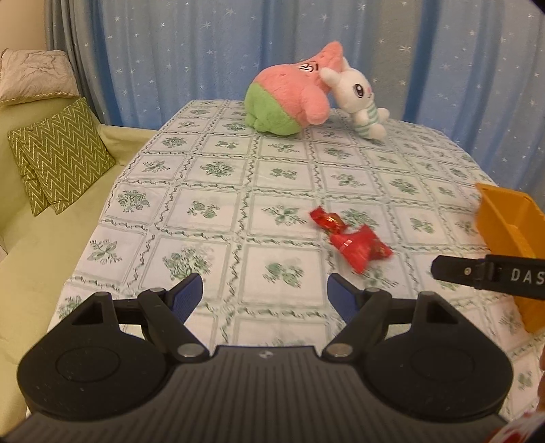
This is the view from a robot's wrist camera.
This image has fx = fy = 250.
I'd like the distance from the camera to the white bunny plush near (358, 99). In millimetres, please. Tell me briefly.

433 millimeters or so.

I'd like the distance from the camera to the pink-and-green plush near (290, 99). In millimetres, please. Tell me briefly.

404 millimeters or so.

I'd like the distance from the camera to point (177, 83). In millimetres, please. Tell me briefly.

841 millimeters or so.

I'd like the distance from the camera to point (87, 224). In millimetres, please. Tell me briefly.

721 millimeters or so.

